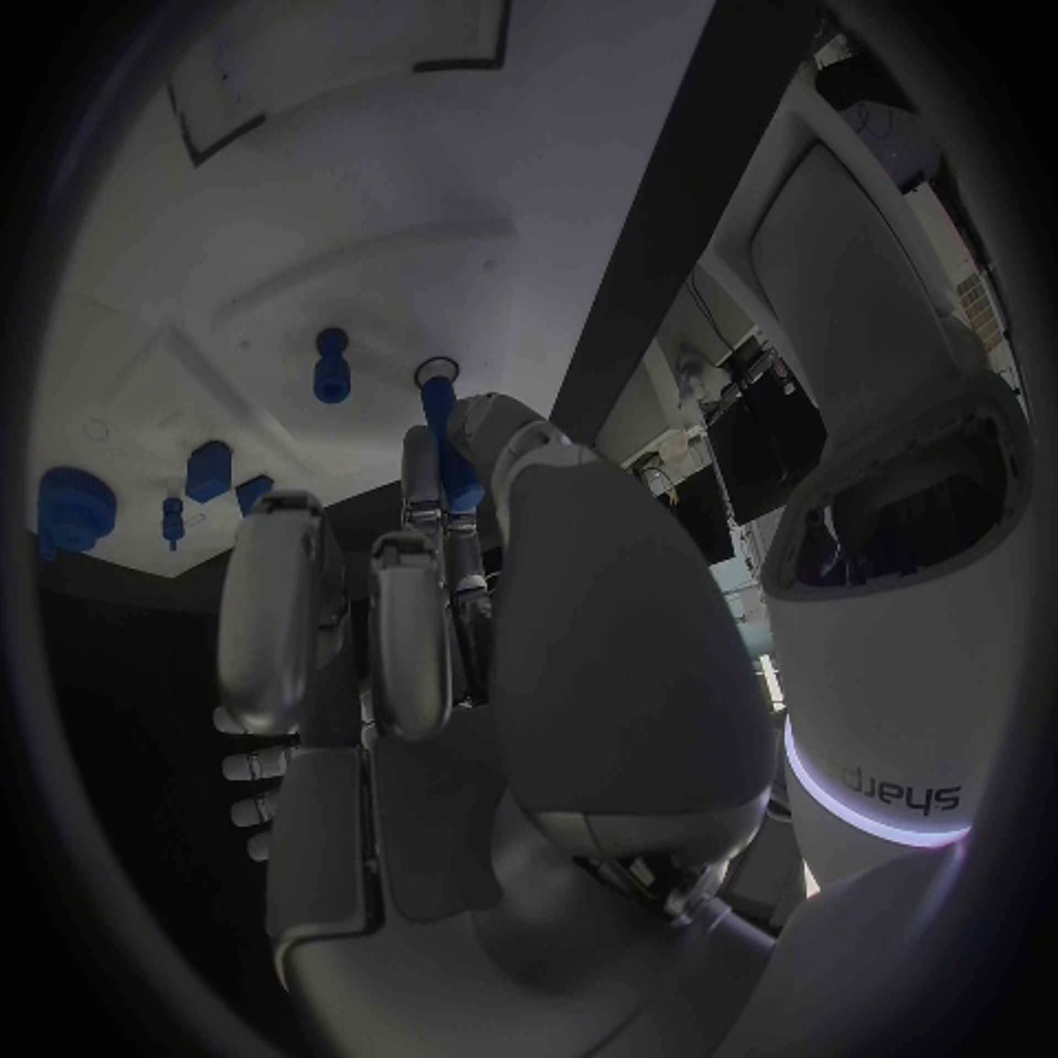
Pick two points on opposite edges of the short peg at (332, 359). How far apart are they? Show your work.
Actual span ≈ 2.4 cm
Edges: (332, 327), (332, 404)
Span in the image = 404 − 327 = 77 px
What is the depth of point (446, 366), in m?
0.130
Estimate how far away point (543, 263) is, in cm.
10.4
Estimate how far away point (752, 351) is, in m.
0.739
